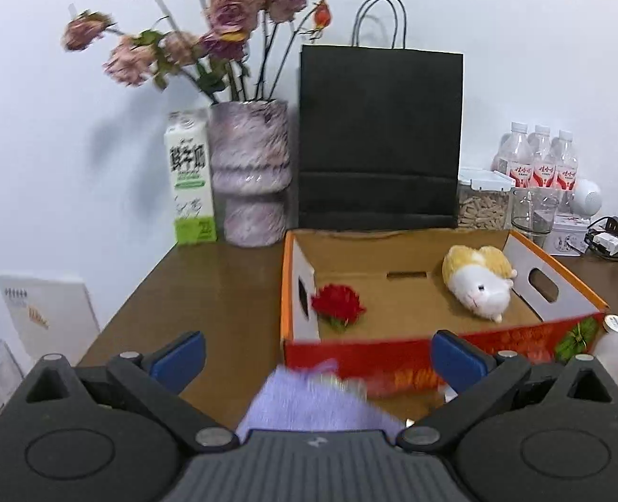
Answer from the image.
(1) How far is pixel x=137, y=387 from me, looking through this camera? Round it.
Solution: 7 centimeters
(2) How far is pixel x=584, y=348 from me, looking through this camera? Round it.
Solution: 28 centimeters
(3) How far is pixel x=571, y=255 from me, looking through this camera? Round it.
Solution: 54 centimeters
